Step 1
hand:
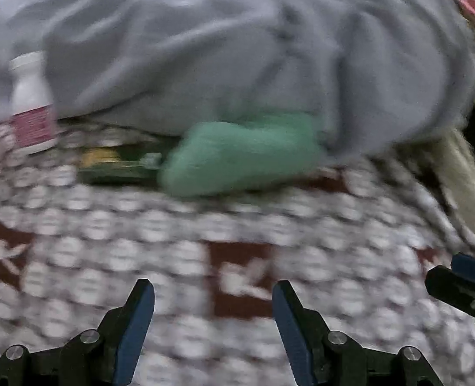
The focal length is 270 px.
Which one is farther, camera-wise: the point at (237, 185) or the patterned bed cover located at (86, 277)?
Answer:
The point at (237, 185)
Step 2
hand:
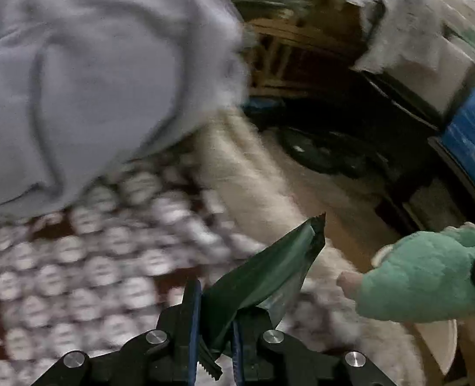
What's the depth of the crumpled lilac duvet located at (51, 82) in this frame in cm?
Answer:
16.0 cm
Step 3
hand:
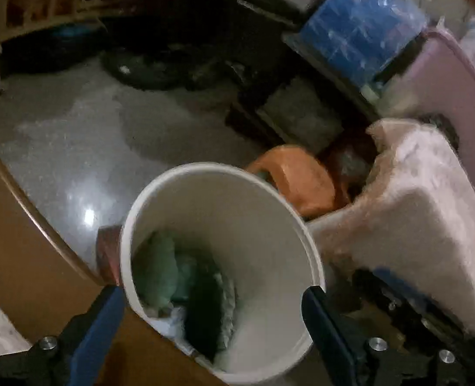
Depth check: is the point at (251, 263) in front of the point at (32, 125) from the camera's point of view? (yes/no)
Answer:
Yes
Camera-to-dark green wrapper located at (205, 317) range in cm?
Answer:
41.1 cm
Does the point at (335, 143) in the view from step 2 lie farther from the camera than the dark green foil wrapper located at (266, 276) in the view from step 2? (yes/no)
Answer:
Yes
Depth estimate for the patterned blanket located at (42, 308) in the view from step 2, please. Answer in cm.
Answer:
15.4 cm
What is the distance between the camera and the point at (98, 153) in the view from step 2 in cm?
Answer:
20.1 cm
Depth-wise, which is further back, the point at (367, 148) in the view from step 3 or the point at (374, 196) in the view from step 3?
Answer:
The point at (367, 148) in the view from step 3
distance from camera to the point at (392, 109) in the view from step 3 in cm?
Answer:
73.0 cm
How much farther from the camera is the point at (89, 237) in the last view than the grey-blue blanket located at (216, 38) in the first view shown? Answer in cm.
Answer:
37.7 cm
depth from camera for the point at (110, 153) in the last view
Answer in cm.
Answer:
71.3 cm
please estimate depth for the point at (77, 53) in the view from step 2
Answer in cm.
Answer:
16.1 cm
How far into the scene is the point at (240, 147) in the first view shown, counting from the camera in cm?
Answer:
19.5 cm
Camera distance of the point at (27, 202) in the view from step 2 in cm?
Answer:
19.8 cm
